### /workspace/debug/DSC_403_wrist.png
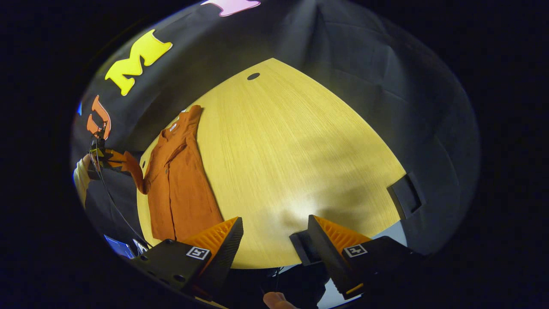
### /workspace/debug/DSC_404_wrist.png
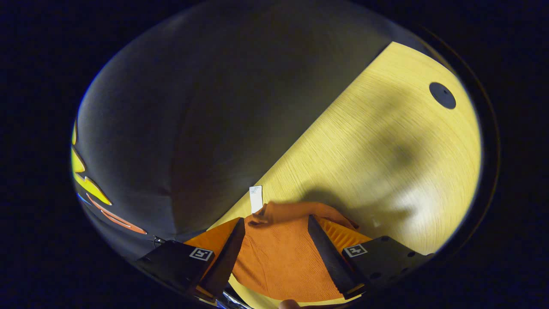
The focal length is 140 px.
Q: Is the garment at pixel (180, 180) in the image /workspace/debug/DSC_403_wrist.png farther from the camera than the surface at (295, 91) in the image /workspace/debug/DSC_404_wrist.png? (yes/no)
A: yes
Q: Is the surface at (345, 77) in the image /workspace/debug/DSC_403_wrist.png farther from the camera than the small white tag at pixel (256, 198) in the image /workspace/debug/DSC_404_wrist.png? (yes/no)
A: yes
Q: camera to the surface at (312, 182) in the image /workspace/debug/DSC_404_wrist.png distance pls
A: 8.7 in
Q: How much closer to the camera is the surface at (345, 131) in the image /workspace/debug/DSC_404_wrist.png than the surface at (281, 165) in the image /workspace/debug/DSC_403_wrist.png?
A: 2.3 in
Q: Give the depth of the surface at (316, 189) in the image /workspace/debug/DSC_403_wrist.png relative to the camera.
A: 8.3 in
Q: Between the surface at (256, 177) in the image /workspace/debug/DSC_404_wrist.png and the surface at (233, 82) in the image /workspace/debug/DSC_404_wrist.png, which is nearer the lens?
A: the surface at (233, 82) in the image /workspace/debug/DSC_404_wrist.png
